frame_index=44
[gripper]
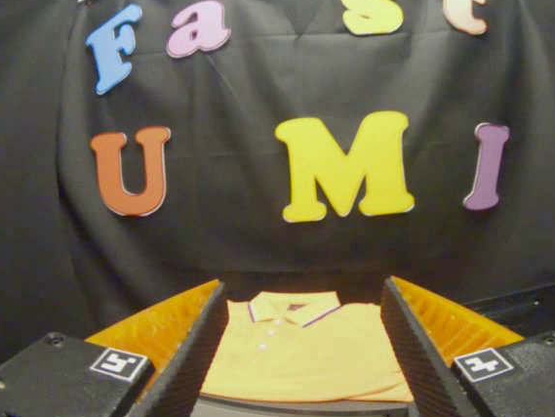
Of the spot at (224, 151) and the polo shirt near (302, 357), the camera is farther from the spot at (224, 151).
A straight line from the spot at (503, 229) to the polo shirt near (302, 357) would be 0.831 m long.
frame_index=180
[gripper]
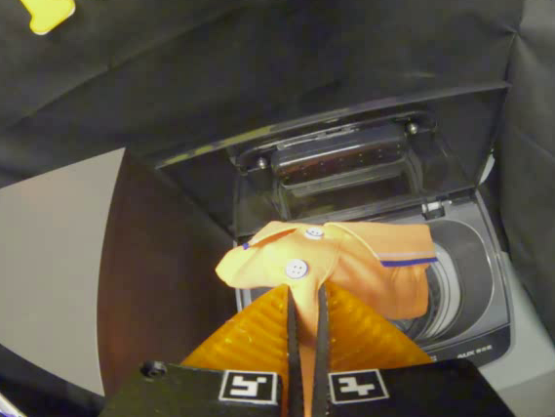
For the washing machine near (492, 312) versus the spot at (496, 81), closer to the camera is the spot at (496, 81).
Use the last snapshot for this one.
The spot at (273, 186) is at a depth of 0.363 m.
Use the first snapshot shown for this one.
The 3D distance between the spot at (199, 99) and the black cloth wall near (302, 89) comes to 0.289 m.
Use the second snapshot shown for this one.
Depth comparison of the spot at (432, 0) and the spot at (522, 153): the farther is the spot at (522, 153).
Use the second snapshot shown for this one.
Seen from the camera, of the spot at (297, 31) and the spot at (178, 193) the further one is the spot at (297, 31).
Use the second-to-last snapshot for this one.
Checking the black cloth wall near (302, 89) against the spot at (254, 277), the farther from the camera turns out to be the spot at (254, 277).
